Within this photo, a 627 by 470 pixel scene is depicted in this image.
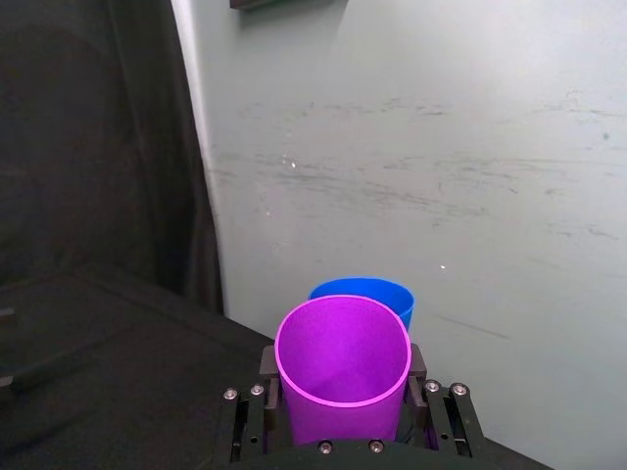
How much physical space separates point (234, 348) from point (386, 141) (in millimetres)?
395

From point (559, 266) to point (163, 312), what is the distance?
0.566m

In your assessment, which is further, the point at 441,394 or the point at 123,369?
the point at 123,369

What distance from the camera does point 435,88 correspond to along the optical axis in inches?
21.85

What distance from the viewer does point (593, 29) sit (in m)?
0.425

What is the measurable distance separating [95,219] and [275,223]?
0.375 metres

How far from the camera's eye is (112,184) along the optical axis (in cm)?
80.9

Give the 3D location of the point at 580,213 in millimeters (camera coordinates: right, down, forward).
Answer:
(334, -27, 477)

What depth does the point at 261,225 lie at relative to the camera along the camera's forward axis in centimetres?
89.8

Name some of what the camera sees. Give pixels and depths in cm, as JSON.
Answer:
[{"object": "dark drape", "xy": [99, 147], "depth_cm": 78.0}]

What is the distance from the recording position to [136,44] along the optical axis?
0.798m

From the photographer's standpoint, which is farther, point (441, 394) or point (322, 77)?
point (322, 77)

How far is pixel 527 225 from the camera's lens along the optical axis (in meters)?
0.521

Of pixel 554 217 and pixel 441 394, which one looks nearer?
pixel 441 394

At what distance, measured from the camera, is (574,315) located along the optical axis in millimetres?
512

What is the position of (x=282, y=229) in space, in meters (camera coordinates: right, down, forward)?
(-0.067, -0.014, 0.852)

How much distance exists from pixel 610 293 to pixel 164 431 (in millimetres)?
540

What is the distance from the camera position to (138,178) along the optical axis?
0.846m
